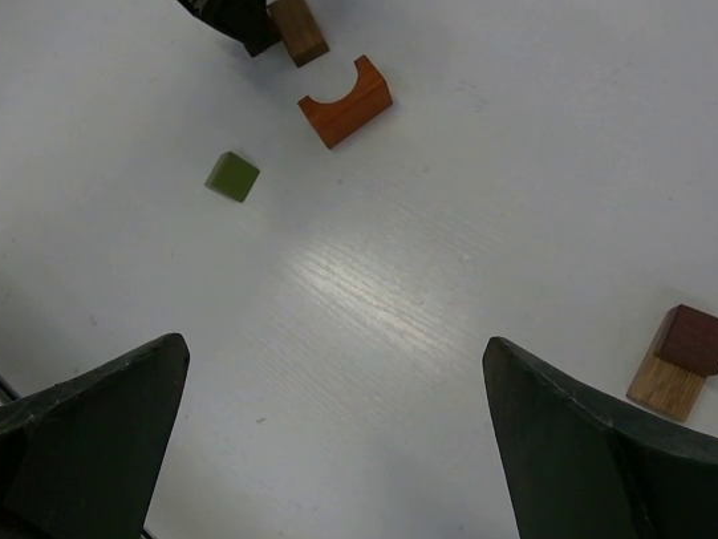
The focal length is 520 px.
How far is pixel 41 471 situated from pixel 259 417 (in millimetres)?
284

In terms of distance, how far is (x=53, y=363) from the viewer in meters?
0.405

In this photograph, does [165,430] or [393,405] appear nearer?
[165,430]

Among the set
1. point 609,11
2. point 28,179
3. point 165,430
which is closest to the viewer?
point 165,430

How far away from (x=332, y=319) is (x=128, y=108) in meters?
0.269

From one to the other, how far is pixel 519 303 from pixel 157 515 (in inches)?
11.27

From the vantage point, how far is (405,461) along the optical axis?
326 millimetres

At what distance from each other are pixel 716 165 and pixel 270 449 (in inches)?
13.44

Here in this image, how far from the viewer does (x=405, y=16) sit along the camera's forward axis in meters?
0.410

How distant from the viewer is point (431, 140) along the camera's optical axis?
378mm

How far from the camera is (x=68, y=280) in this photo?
42.1 centimetres

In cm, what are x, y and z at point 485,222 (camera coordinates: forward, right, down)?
(35.4, 8.5, -3.2)

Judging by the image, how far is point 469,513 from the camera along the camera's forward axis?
0.310 meters

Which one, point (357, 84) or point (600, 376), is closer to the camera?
point (600, 376)

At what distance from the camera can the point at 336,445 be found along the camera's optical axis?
33.9 cm

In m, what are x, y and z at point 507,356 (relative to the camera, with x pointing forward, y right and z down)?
(0.126, 0.036, 0.021)

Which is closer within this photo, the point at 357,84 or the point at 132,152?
the point at 357,84

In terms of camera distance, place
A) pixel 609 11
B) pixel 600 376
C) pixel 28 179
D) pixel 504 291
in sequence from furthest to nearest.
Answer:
pixel 28 179 > pixel 609 11 > pixel 504 291 > pixel 600 376

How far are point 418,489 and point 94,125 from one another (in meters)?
0.401

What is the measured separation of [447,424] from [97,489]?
0.845 feet

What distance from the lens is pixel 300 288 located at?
373mm

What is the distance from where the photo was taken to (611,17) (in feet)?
1.215

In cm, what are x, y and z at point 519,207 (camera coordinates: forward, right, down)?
(35.1, 10.7, -4.1)
